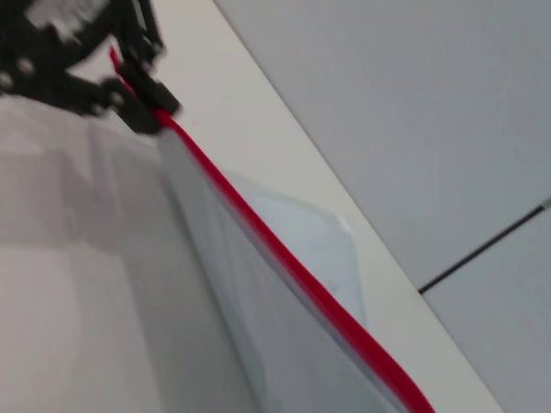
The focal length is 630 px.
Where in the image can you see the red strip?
[294, 266]

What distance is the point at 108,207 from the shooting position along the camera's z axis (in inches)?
13.90

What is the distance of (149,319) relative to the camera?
32.6cm

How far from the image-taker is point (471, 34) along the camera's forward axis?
39.7cm

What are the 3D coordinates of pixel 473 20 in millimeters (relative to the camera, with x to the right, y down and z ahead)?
(123, -116, 394)

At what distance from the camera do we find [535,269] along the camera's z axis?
1.338 feet

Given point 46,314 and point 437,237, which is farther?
point 437,237

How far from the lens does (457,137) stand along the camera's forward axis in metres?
0.42

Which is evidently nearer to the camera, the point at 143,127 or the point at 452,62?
the point at 143,127

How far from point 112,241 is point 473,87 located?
0.797 ft

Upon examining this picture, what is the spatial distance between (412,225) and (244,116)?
0.15 m

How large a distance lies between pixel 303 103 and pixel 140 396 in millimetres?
280

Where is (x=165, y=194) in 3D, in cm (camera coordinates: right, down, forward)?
(-6.6, -0.7, 38.2)

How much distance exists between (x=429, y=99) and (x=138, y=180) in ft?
0.66

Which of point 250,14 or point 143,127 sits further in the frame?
point 250,14

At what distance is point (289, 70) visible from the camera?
1.661ft

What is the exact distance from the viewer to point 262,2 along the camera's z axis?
50.8 centimetres

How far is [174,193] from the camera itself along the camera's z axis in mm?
385
